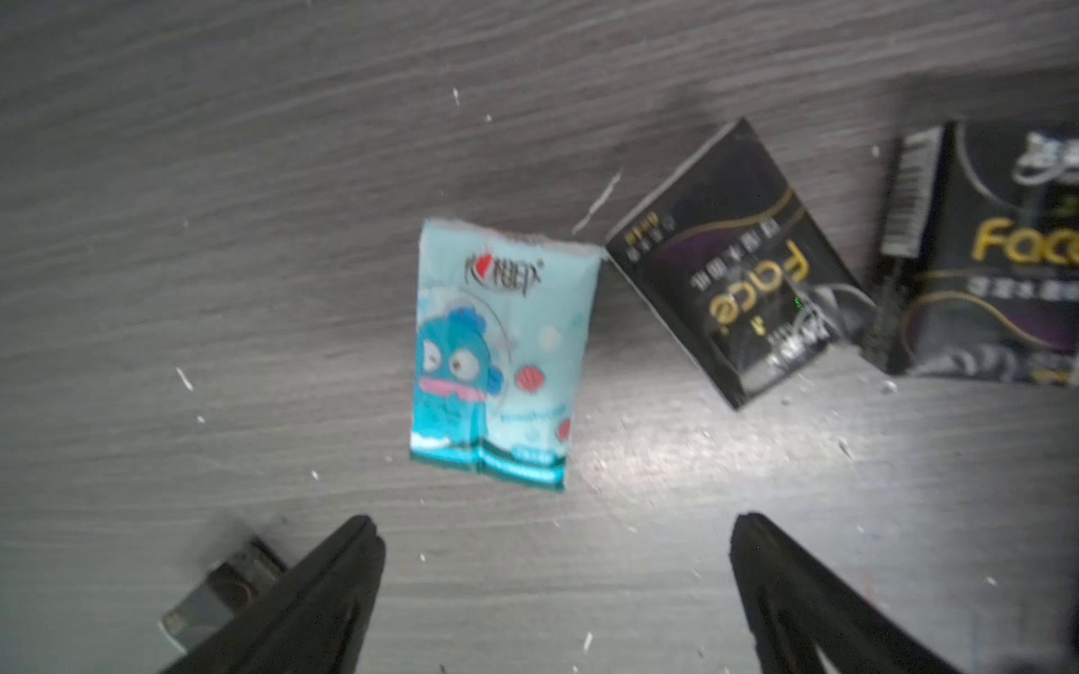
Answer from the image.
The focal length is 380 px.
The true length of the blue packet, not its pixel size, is seven centimetres.
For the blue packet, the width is five centimetres.
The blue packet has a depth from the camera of ten centimetres.
